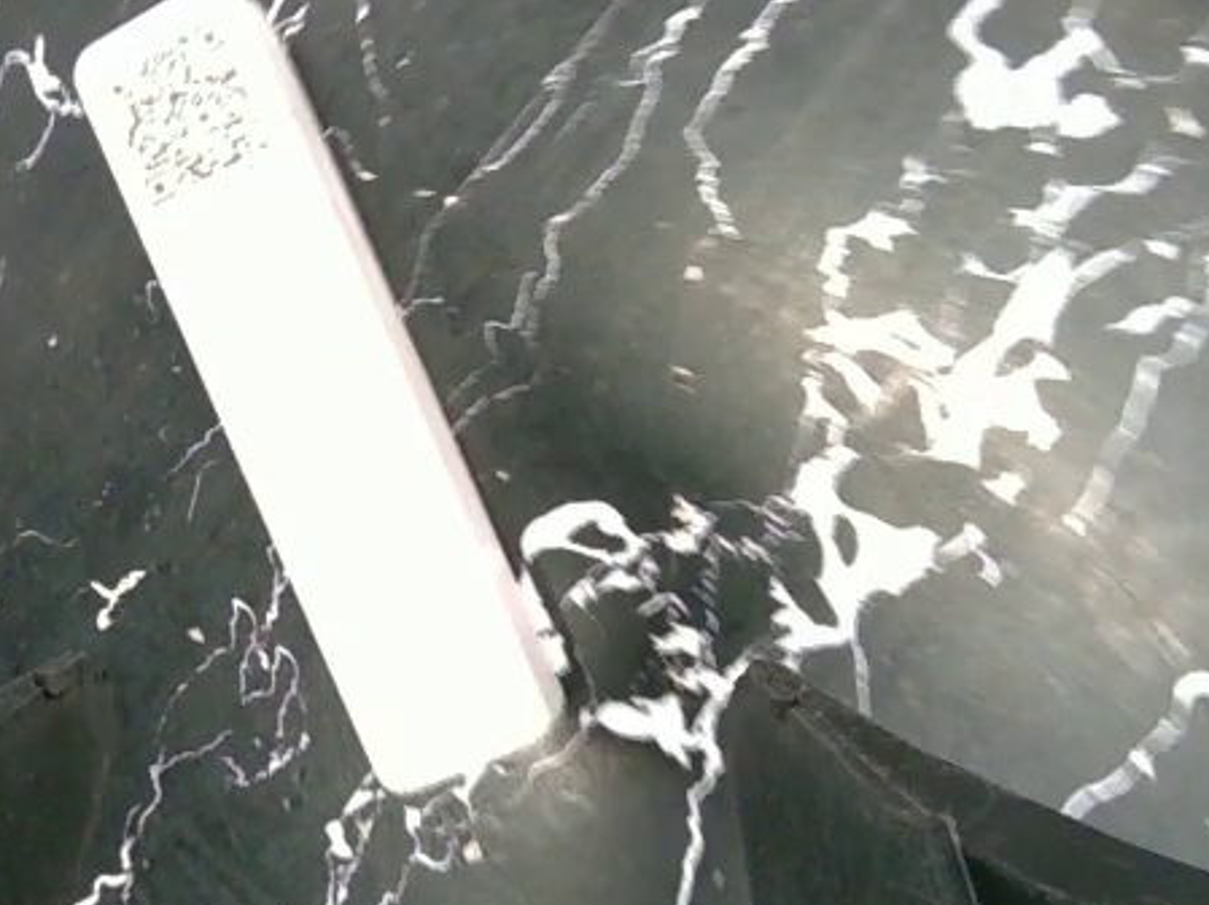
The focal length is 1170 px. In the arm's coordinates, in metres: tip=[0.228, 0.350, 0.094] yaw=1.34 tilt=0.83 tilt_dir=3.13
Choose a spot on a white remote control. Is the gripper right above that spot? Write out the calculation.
White remote control: at (203, 119)
Going straight down, the gripper lands at: (507, 621)
Gap right in the picture ≈ -0.053 m
Gap up in the picture ≈ 0.090 m
Picture right, in the arm's axes = (cos(yaw), sin(yaw)) = (cos(1.34), sin(1.34)) = (0.229, 0.973)
Picture up, in the arm's axes = (-sin(yaw), cos(yaw)) = (-0.973, 0.229)
Move = gap right × picture right + gap up × picture up = -0.053 × (0.229, 0.973) + 0.090 × (-0.973, 0.229) = (-0.100, -0.031) m
Target = tip + move = (0.228, 0.350) + (-0.100, -0.031) = (0.128, 0.319) m
Distance to move = √((-0.100)² + (-0.031)²) = 0.105 m
Lined up (within 0.02 m)? 0.105 ≥ 0.02, so no
